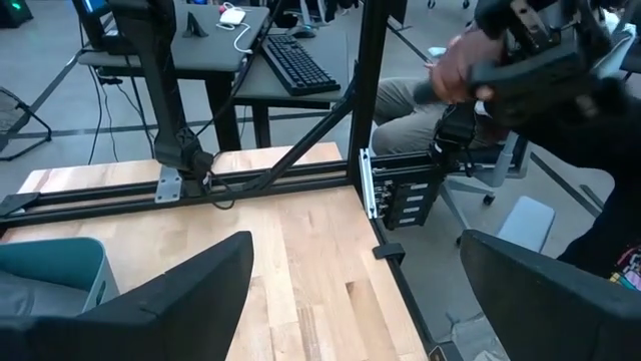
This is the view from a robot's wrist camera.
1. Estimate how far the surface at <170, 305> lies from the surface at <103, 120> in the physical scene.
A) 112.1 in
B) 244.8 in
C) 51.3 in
A)
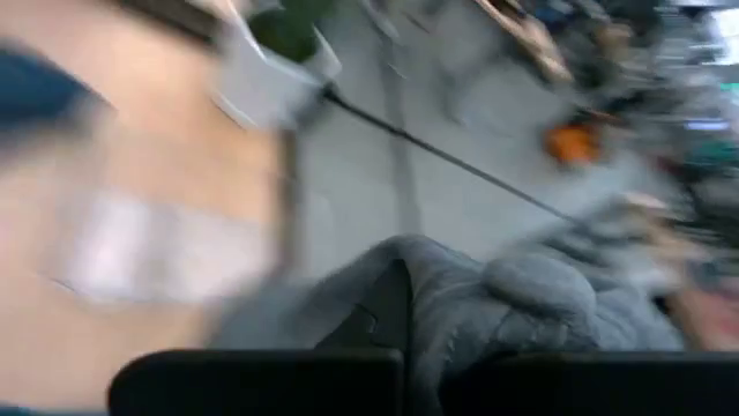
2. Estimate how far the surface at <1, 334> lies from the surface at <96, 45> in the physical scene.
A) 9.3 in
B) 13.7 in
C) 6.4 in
B)
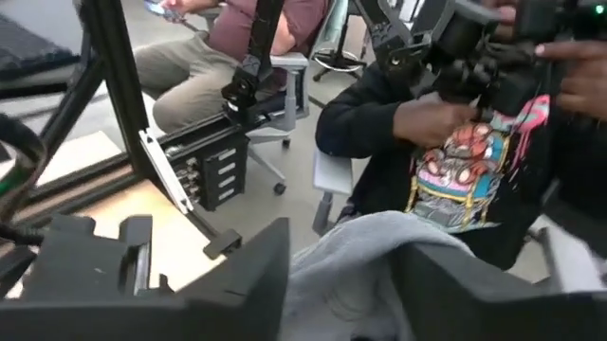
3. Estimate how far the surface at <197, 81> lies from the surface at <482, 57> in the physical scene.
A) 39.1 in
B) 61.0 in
A)
